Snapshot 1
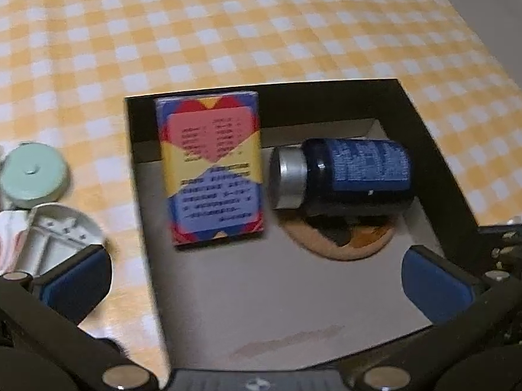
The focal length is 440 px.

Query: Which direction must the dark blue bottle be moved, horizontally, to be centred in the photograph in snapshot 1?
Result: left
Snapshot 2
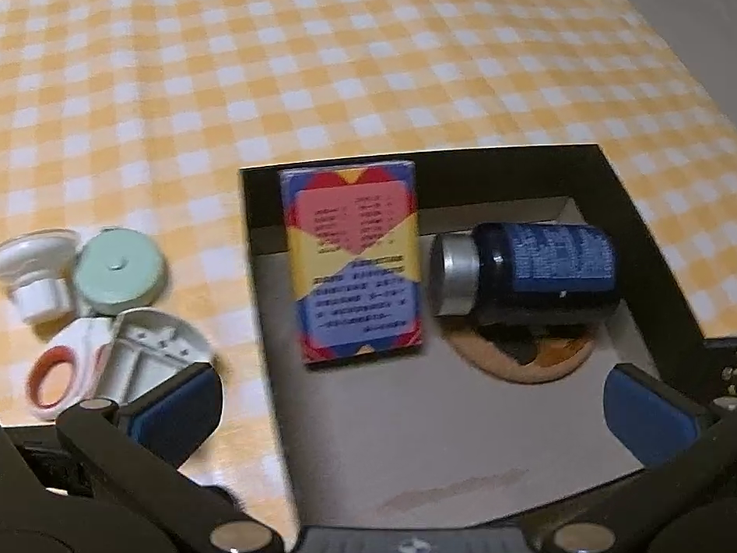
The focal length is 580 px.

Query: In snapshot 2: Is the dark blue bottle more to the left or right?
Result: right
